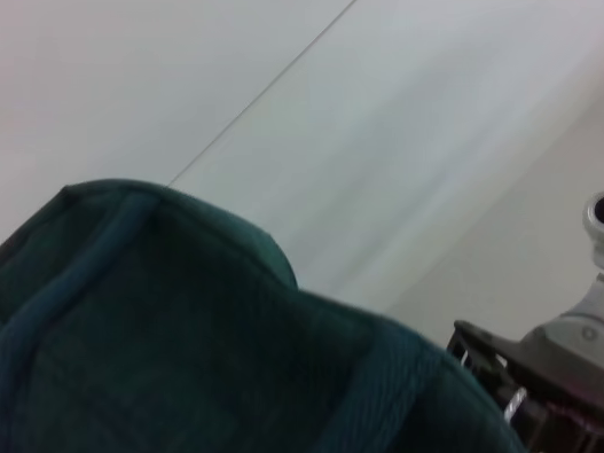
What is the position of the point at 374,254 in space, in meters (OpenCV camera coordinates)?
(0.131, 0.050, 1.260)

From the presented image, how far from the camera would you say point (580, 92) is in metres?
1.53

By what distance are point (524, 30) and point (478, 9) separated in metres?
0.19

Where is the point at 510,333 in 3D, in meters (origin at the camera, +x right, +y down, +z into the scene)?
(0.489, 0.251, 1.647)

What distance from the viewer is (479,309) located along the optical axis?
1.66 meters

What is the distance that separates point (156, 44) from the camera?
0.50 metres

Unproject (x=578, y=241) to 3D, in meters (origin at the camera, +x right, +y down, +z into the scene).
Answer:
(0.659, 0.036, 1.681)

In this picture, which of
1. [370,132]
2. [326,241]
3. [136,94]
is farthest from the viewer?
[326,241]

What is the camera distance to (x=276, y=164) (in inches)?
29.78

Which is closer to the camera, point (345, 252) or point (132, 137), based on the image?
point (132, 137)

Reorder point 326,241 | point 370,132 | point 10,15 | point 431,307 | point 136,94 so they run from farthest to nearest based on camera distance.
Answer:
point 431,307 → point 326,241 → point 370,132 → point 136,94 → point 10,15

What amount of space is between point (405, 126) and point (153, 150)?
1.463 feet

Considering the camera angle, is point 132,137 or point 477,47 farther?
point 477,47

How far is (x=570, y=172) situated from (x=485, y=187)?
0.33 m

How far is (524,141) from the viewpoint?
147.6 cm

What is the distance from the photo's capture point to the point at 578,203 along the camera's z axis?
169.9 cm

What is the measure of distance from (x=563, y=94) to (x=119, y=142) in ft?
3.71

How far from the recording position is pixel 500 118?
48.15 inches

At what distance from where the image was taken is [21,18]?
410mm

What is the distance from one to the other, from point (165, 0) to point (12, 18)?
11.0cm

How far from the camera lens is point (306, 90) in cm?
69.1

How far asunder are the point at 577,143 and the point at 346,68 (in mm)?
1190

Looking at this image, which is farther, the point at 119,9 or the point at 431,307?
the point at 431,307
